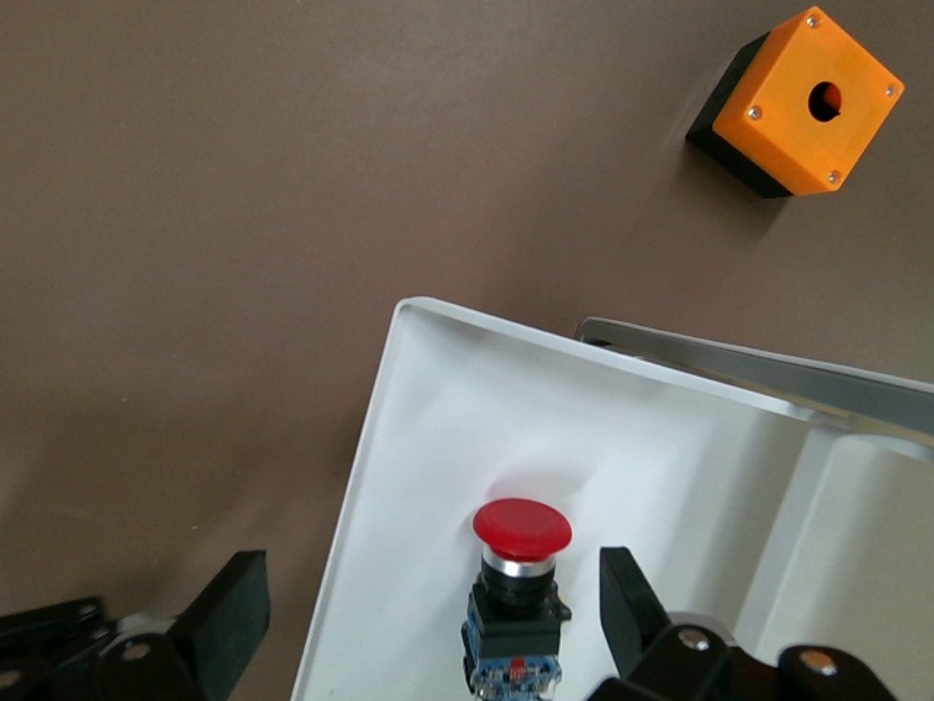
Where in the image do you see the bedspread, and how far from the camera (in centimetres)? bedspread not found
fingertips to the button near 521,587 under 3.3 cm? no
